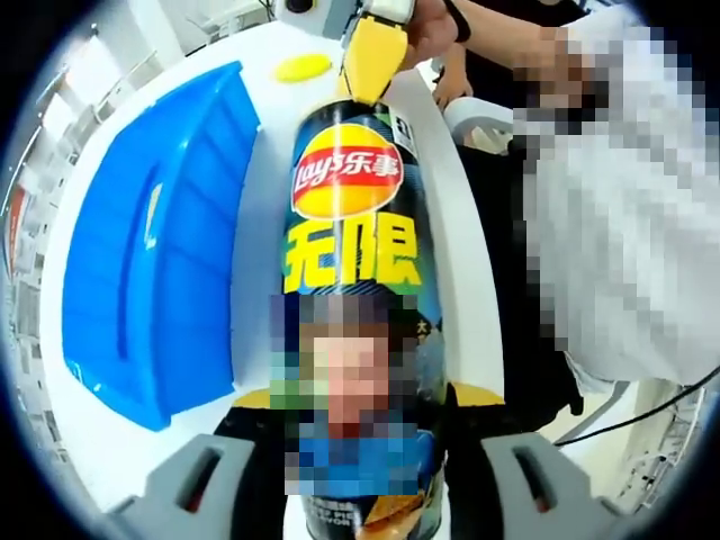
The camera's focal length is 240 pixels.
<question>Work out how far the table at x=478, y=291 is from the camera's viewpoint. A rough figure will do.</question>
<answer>13 cm</answer>
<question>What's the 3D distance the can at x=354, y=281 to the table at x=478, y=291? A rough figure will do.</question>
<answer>10 cm</answer>
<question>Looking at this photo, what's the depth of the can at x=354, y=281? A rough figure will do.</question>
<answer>7 cm</answer>
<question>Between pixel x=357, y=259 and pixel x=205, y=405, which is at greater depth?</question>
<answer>pixel x=205, y=405</answer>
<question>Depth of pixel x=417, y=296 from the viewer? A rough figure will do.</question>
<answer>7 cm</answer>
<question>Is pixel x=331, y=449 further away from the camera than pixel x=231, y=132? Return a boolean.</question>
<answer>false</answer>
